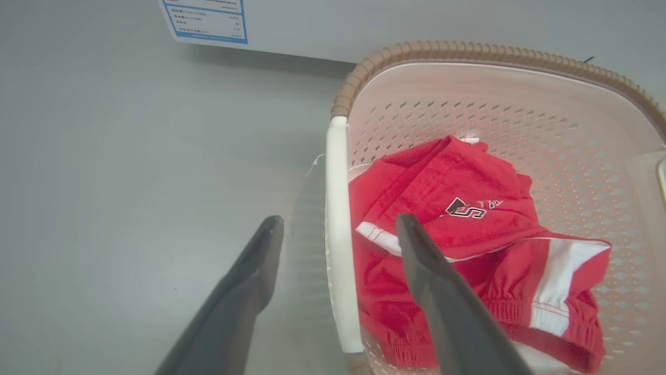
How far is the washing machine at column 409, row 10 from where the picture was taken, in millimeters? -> 256 mm
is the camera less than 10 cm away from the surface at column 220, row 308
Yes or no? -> yes
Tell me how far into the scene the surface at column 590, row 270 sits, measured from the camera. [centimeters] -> 19 cm
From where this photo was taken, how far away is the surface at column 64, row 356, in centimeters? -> 22 cm
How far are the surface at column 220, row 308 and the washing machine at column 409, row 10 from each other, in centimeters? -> 28 cm
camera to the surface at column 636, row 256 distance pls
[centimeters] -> 23 cm
